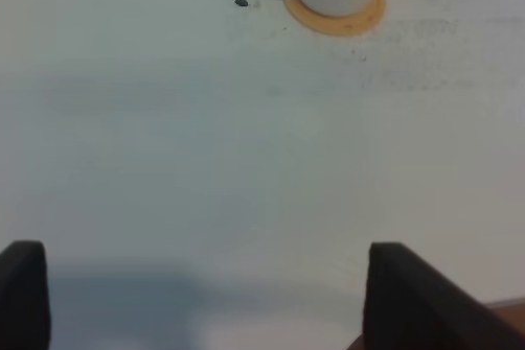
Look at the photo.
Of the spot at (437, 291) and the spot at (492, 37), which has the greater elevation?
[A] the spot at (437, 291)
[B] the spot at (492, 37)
[A]
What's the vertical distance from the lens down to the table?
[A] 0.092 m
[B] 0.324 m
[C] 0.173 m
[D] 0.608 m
[B]
